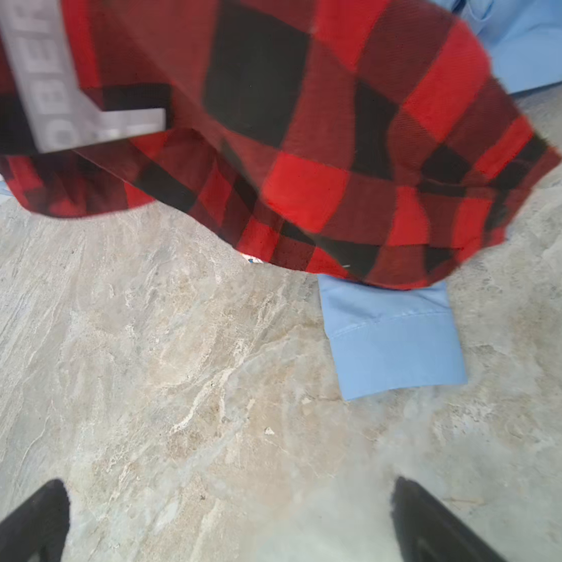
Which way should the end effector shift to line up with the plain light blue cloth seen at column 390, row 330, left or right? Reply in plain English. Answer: Right.
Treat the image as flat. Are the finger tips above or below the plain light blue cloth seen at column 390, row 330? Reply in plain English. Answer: In the image, the finger tips are below the plain light blue cloth seen at column 390, row 330.
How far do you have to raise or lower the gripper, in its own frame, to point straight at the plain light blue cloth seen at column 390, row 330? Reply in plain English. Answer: Move the gripper 52 millimeters down.
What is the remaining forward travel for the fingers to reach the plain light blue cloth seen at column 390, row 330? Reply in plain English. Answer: That'd be 169 millimeters.
